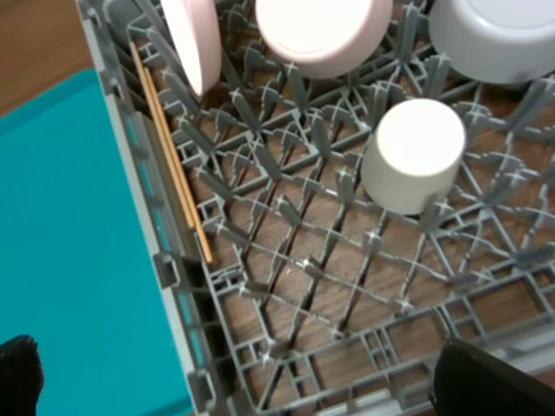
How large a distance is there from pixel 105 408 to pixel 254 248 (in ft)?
0.732

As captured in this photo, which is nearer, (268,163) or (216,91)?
(268,163)

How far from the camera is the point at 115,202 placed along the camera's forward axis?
0.451 m

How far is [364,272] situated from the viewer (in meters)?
0.382

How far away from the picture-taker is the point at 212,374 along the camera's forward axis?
323 mm

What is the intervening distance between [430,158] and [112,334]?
0.345m

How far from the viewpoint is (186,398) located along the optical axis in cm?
38.8

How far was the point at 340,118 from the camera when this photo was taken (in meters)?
0.408

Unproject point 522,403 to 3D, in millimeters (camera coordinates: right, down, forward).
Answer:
(40, 32, 71)

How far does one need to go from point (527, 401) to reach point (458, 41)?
0.335 meters

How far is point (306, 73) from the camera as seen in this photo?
37.1cm

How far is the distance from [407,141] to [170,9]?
27.3cm

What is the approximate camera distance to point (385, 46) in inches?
16.66

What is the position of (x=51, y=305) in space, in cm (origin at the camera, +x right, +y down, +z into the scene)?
(-25.3, 10.9, 43.9)

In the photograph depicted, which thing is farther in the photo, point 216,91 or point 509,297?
point 216,91

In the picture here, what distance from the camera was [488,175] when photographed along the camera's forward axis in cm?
38.0

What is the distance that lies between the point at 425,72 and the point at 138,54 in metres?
0.308

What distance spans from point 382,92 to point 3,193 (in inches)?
18.03

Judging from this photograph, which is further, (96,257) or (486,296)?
(96,257)

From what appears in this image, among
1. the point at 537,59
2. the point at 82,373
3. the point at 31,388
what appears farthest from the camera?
the point at 82,373

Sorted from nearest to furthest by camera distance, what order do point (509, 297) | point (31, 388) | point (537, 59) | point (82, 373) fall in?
point (31, 388) < point (537, 59) < point (509, 297) < point (82, 373)

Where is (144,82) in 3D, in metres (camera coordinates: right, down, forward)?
(-0.148, -0.140, 0.449)

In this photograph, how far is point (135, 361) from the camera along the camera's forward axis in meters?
0.406
